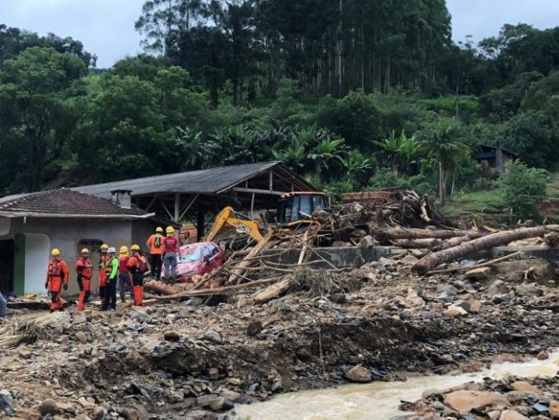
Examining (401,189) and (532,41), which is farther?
(532,41)

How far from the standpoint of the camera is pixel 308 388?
31.6ft

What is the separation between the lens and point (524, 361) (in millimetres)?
11017

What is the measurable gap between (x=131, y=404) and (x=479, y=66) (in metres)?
74.2

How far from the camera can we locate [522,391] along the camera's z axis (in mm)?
8463

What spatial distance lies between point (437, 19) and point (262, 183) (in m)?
57.8

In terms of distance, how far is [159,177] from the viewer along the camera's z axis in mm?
30881

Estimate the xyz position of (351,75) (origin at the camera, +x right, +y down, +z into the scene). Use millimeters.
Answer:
(7400, -13887, 70192)

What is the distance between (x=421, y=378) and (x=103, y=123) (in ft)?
122

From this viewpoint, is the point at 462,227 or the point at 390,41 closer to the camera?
the point at 462,227

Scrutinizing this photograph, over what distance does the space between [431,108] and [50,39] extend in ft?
130

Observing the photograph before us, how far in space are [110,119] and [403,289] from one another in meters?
33.3

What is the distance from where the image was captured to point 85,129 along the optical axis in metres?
44.5

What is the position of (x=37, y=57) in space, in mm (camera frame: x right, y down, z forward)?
(-17209, -10795, 47892)

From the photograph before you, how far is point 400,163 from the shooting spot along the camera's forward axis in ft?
148

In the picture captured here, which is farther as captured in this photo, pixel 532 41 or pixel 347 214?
pixel 532 41

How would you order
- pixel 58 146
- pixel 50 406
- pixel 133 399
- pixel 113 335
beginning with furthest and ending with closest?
pixel 58 146
pixel 113 335
pixel 133 399
pixel 50 406

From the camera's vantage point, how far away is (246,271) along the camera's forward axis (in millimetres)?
16314

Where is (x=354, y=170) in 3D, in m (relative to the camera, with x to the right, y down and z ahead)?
(4.69, -2.48, 42.46)

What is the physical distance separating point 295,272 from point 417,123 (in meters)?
41.8

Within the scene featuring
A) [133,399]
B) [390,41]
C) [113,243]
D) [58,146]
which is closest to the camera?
[133,399]

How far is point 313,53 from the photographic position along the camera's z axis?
6985 centimetres

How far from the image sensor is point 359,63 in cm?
6914
